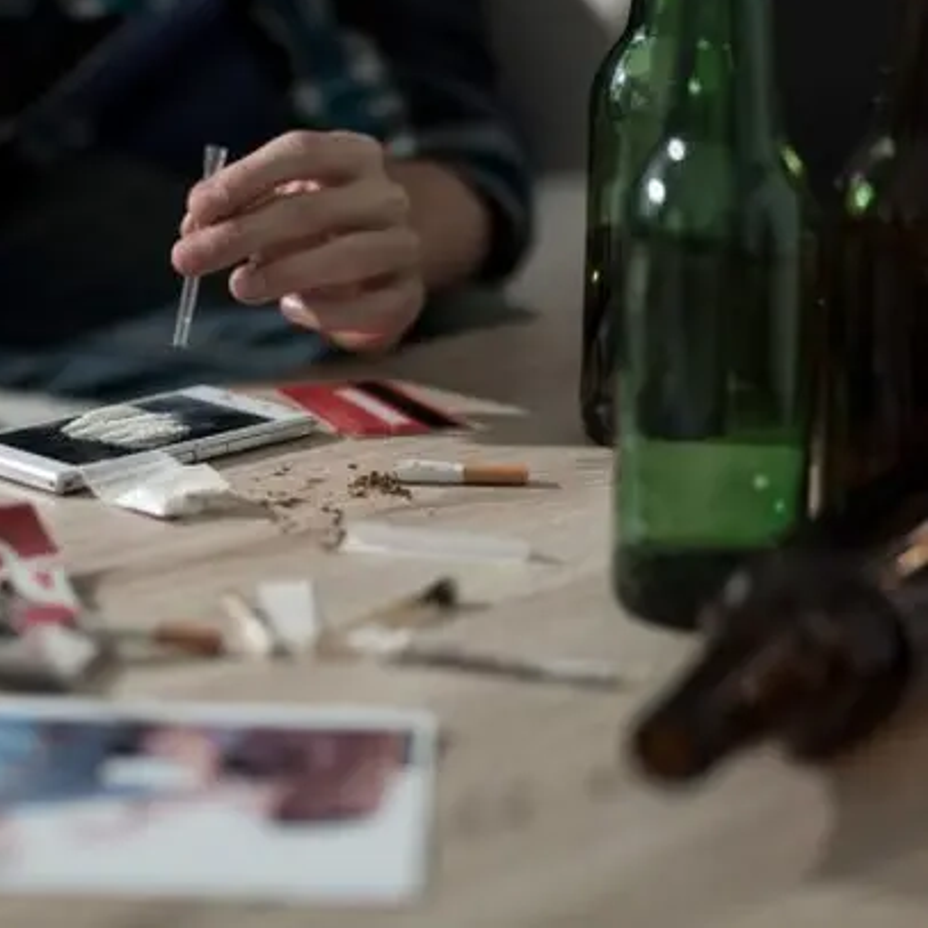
[request] For my lab report, what is the width of the rolled paper tube located at (433, 542)?
[reply] 9 mm
[request] How far away does the white straw sit from the point where this was shot?
[reply] 1261 mm
[request] Measure longest side of the white straw.
[reply] 74 mm
